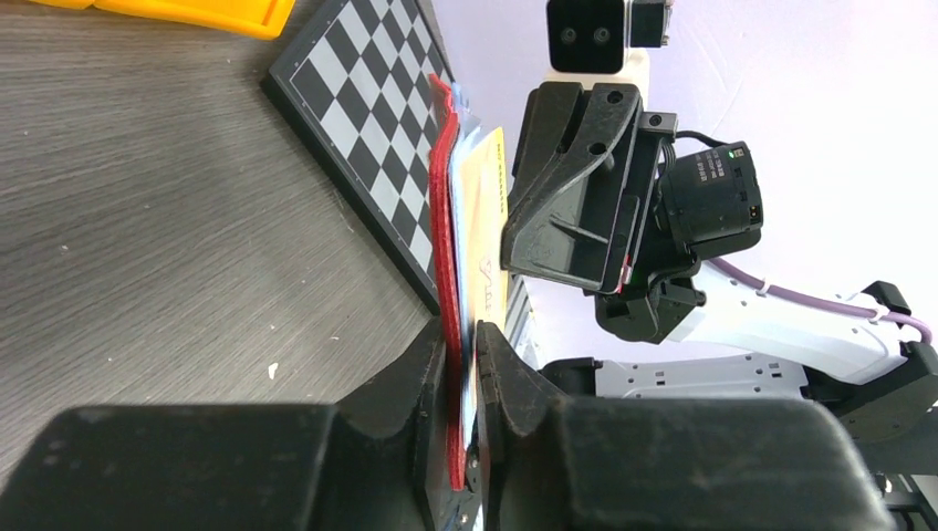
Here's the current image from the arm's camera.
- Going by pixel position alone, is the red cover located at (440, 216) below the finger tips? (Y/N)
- N
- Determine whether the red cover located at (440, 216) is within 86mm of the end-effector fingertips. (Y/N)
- Y
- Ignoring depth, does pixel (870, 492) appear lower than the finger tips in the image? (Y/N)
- Y
